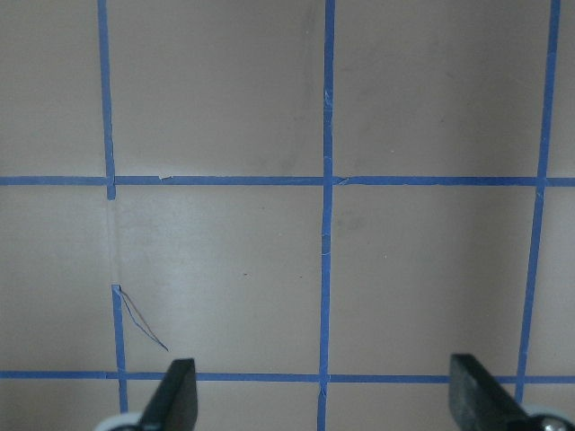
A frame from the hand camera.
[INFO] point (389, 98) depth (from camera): 0.45 metres
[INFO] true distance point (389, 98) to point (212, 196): 0.22 metres
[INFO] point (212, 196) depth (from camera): 0.47 metres
